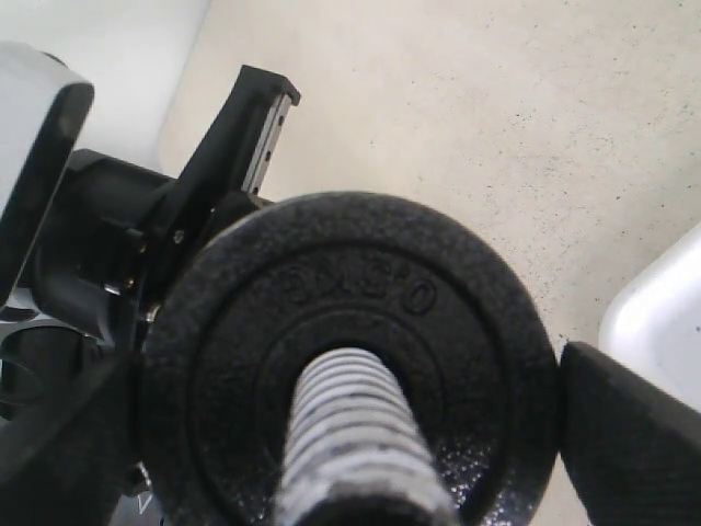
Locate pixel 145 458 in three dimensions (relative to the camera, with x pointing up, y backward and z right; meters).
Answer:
(-0.041, -0.103, -0.039)

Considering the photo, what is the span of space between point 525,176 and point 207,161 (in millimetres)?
184

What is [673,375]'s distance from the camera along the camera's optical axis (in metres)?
0.224

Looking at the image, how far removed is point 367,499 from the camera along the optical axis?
0.200 feet

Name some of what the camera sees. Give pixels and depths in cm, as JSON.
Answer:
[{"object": "black plate", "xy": [482, 362], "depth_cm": 10.7}]

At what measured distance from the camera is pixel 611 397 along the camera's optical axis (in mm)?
93

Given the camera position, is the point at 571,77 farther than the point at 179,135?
No

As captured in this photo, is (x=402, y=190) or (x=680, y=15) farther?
(x=402, y=190)

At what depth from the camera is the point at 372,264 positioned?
0.348 ft

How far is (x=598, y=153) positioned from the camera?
271mm

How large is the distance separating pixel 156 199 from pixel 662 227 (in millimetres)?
213

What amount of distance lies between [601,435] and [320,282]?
0.057 metres

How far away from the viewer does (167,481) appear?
103 mm

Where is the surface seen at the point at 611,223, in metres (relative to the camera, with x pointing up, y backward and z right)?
(0.008, -0.259, 0.125)

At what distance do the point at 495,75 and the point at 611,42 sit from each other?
2.80 inches

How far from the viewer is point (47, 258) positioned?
189mm

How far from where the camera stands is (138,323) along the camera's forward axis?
0.608ft

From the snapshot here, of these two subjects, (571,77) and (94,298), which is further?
(571,77)
